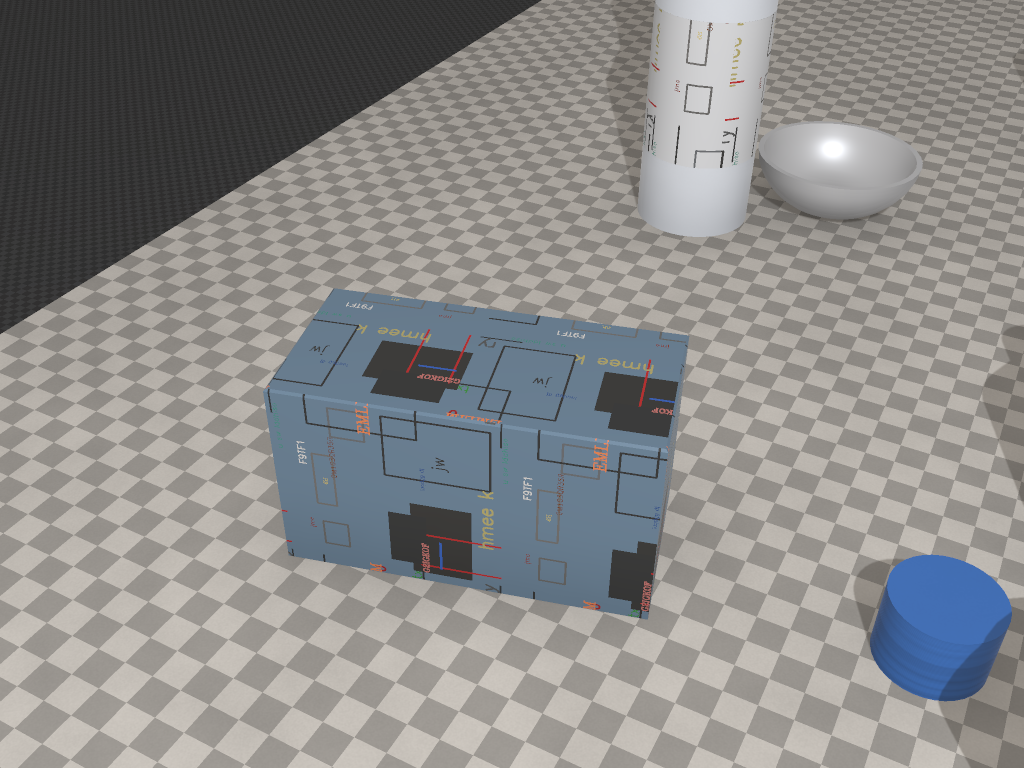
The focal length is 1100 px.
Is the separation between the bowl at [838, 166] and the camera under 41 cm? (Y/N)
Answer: N
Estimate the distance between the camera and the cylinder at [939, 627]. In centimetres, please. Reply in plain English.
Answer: The depth is 34.1 cm.
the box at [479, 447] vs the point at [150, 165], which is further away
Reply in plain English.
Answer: The point at [150, 165] is the more distant one.
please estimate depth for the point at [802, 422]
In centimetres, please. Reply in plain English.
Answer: About 46.5 cm.
